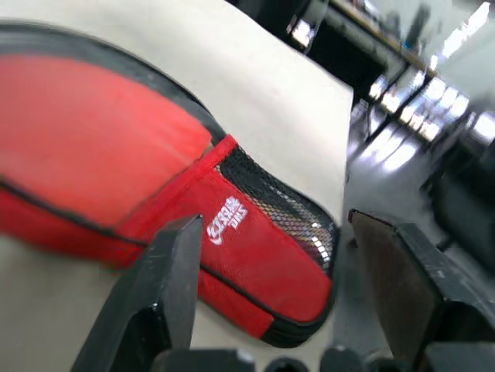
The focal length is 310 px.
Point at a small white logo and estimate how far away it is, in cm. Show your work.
Position in the image: (233, 212)
Opposite edges: (217, 215), (236, 229)
Size in pixels = sqrt((236 - 217)^2 + (229 - 215)^2) = 24 px
Actual size: about 1.4 cm
Distance from the camera = focal length * actual size / size in pixels = 310 * 1.4 / 24 = 18.1 cm
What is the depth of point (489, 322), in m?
0.06
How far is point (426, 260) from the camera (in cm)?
6.8
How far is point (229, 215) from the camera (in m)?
0.18
